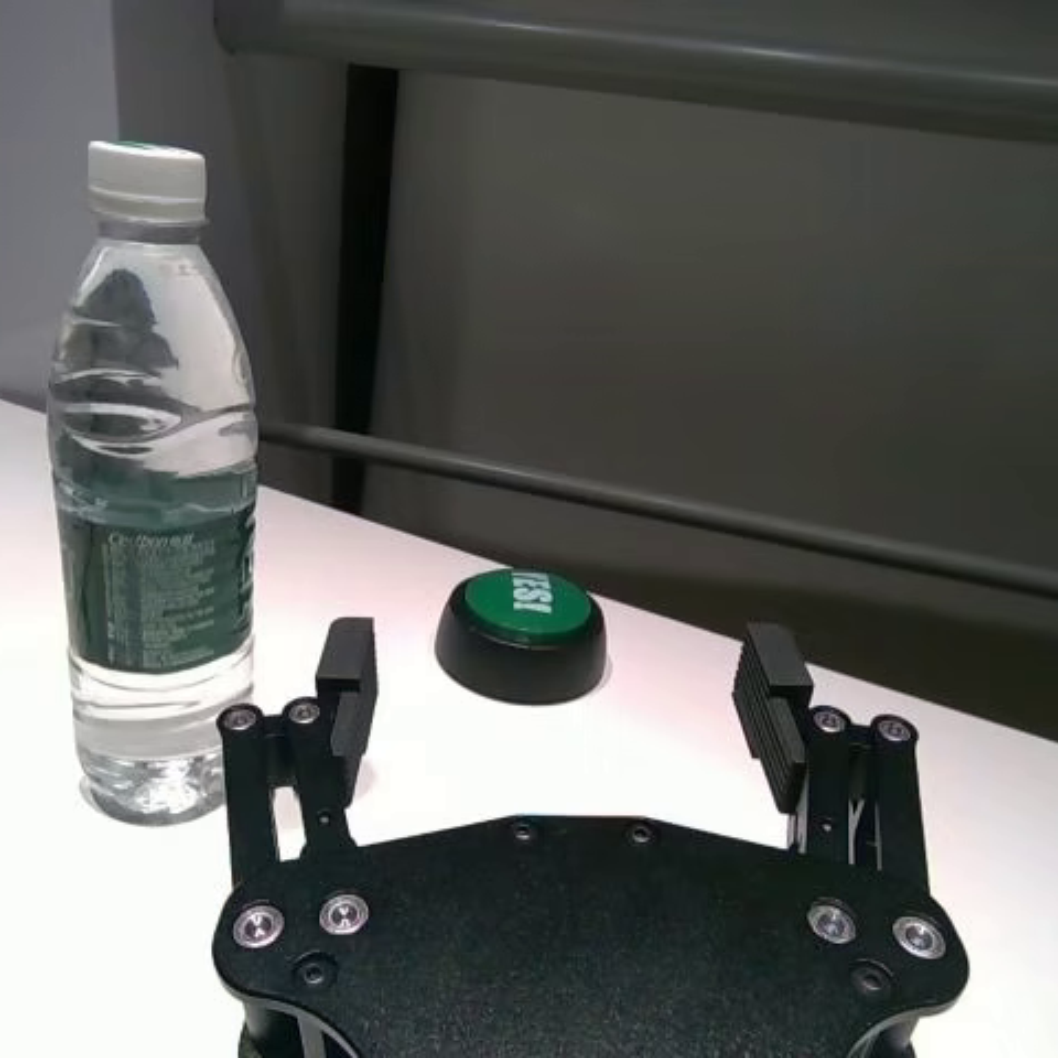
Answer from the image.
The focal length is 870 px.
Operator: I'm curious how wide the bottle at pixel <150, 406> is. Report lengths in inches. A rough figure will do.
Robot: 2 in
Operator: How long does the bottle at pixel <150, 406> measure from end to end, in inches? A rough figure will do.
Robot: 8 in
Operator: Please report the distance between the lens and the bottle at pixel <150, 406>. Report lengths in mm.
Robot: 242 mm
